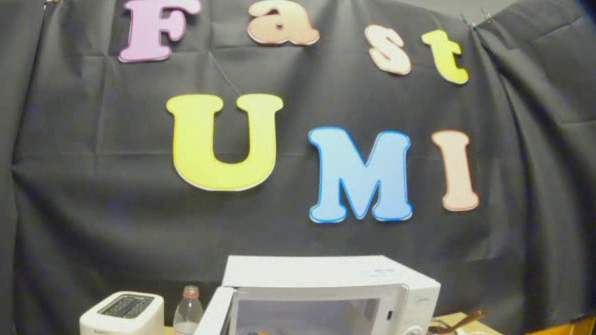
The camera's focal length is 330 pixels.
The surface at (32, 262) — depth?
674 millimeters from the camera.
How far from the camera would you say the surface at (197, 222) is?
It's 862 millimeters away.
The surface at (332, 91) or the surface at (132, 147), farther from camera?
The surface at (332, 91), it's more distant.
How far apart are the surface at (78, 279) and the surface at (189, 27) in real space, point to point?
I'd say 1068 millimeters.
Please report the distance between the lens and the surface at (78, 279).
732 millimeters.
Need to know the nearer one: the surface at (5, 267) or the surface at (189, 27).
The closer one is the surface at (5, 267).
